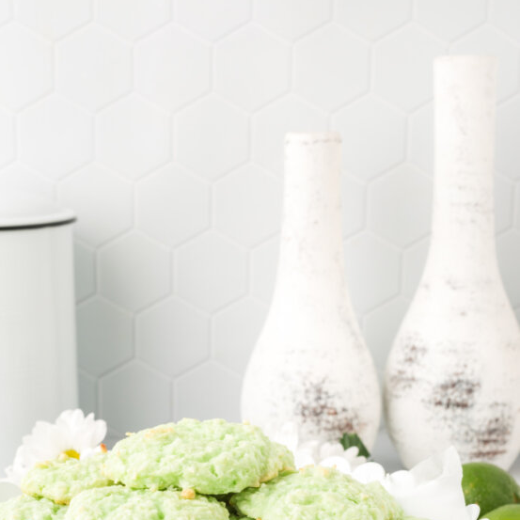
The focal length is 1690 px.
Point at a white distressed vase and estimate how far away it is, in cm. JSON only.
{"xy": [311, 314], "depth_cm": 122.8}
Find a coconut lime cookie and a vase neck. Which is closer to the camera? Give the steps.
Coconut lime cookie: at (197, 458), depth ≈ 78.4 cm
Vase neck: at (464, 165), depth ≈ 121.4 cm
Comparison: 78.4 < 121.4
Closer: coconut lime cookie
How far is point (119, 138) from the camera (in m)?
1.346
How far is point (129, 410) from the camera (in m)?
1.421
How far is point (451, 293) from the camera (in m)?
1.228
